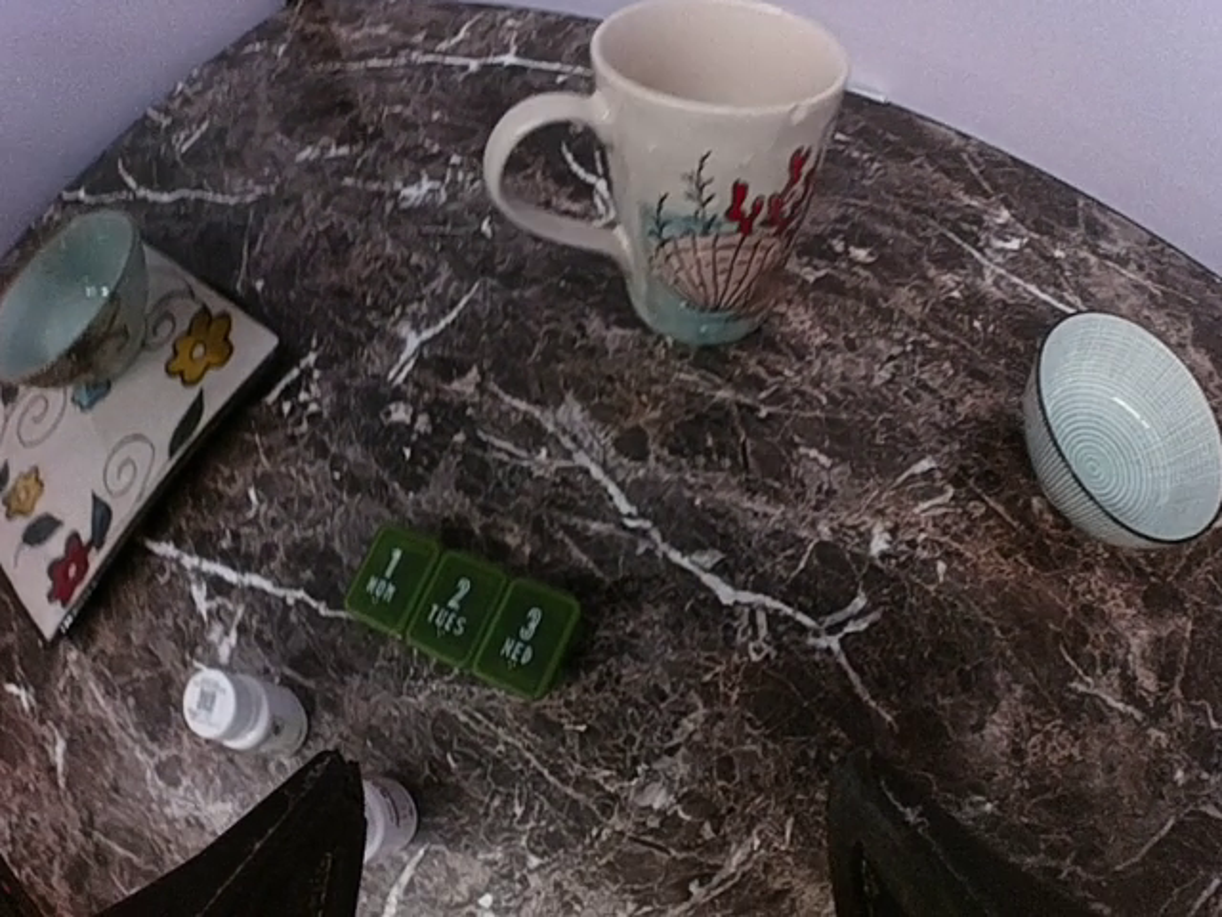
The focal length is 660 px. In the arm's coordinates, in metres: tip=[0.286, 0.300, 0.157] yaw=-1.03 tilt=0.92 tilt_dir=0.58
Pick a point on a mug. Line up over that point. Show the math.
Mug: pixel (711, 109)
Spot straight below the gripper: (615, 782)
Offset right in the picture ≈ 0.035 m
Offset up in the picture ≈ 0.181 m
Picture right, in the arm's axes = (cos(yaw), sin(yaw)) = (cos(-1.03), sin(-1.03)) = (0.515, -0.857)
Picture up, in the arm's axes = (-sin(yaw), cos(yaw)) = (0.857, 0.515)
Move = offset right × picture right + offset up × picture up = 0.035 × (0.515, -0.857) + 0.181 × (0.857, 0.515) = (0.173, 0.063) m
Goal = tip + move = (0.286, 0.300) + (0.173, 0.063) = (0.459, 0.363) m
Length of the move = √(0.173² + 0.063²) = 0.184 m
Already lined up (within 0.02 m)? 0.184 ≥ 0.02, so no
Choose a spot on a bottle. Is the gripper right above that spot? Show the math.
Bottle: pixel (239, 711)
Spot straight below the gripper: (615, 782)
Offset right in the picture ≈ -0.130 m
Offset up in the picture ≈ 0.014 m
Picture right, in the arm's axes = (cos(yaw), sin(yaw)) = (cos(-1.03), sin(-1.03)) = (0.515, -0.857)
Picture up, in the arm's axes = (-sin(yaw), cos(yaw)) = (0.857, 0.515)
Move = offset right × picture right + offset up × picture up = -0.130 × (0.515, -0.857) + 0.014 × (0.857, 0.515) = (-0.055, 0.119) m
Goal = tip + move = (0.286, 0.300) + (-0.055, 0.119) = (0.231, 0.419) m
Length of the move = √((-0.055)² + 0.119²) = 0.131 m
Lined up (within 0.02 m)? 0.131 ≥ 0.02, so no
